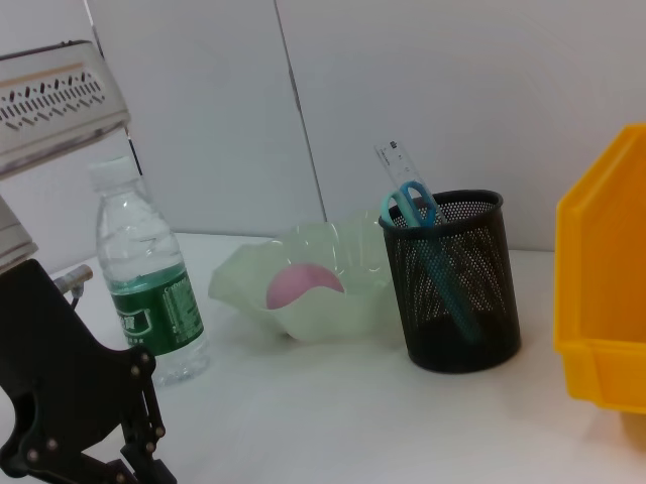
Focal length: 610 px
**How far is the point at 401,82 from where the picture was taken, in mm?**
around 619 mm

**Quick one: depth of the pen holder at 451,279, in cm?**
around 39.4 cm

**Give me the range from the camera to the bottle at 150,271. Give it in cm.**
around 46.3 cm

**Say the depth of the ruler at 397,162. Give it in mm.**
around 444 mm

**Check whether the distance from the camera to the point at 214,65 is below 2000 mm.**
yes

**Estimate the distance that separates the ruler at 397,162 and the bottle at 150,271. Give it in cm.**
around 20.2 cm

